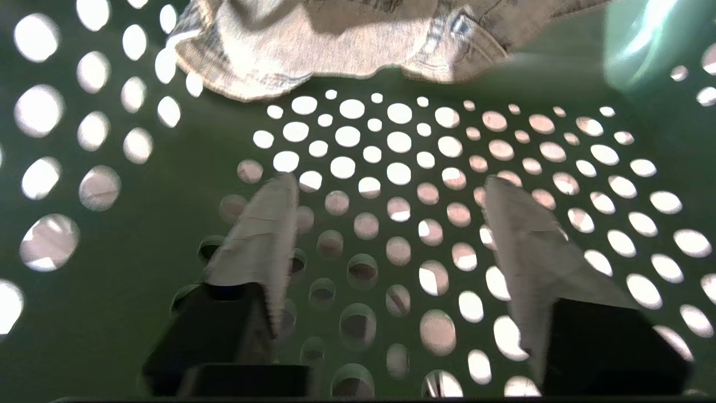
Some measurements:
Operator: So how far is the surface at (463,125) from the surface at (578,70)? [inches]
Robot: 4.0
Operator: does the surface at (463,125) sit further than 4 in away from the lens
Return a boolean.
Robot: true
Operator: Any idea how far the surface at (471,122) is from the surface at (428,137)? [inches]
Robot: 1.5
